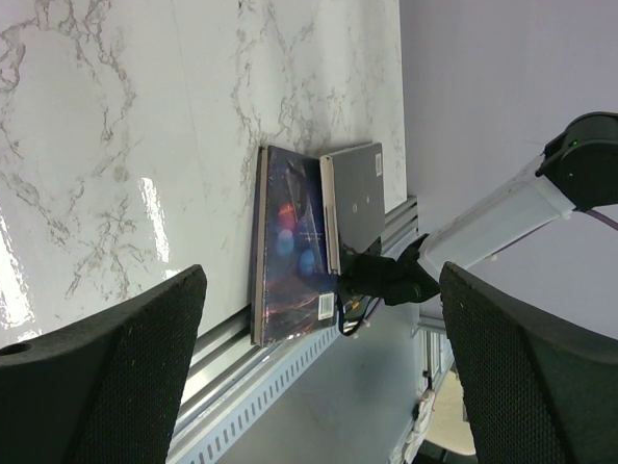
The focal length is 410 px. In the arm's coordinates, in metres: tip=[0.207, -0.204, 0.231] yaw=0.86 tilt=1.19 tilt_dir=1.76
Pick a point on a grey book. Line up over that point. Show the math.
Grey book: at (357, 188)
Going straight down, the gripper lands at: (39, 233)
Offset right in the image ~ 0.383 m
Offset up in the image ~ 0.029 m
Image right, in the arm's axes = (cos(yaw), sin(yaw)) = (cos(0.86), sin(0.86)) = (0.652, 0.758)
Image up, in the arm's axes = (-sin(yaw), cos(yaw)) = (-0.758, 0.652)
Move = offset right * image right + offset up * image up = 0.383 * (0.652, 0.758) + 0.029 * (-0.758, 0.652) = (0.228, 0.309) m
Target = tip + move = (0.207, -0.204) + (0.228, 0.309) = (0.435, 0.105) m
Distance to move = sqrt(0.228**2 + 0.309**2) = 0.384 m
Lined up already (within 0.02 m)? 0.384 >= 0.02, so no
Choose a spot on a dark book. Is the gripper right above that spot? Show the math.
Dark book: at (292, 245)
Going straight down, the gripper lands at: (39, 233)
Offset right in the image ~ 0.251 m
Offset up in the image ~ -0.036 m
Image right, in the arm's axes = (cos(yaw), sin(yaw)) = (cos(0.86), sin(0.86)) = (0.652, 0.758)
Image up, in the arm's axes = (-sin(yaw), cos(yaw)) = (-0.758, 0.652)
Move = offset right * image right + offset up * image up = 0.251 * (0.652, 0.758) + (-0.036) * (-0.758, 0.652) = (0.191, 0.167) m
Target = tip + move = (0.207, -0.204) + (0.191, 0.167) = (0.398, -0.037) m
Distance to move = sqrt(0.191**2 + 0.167**2) = 0.254 m
Lined up (within 0.02 m)? 0.254 >= 0.02, so no
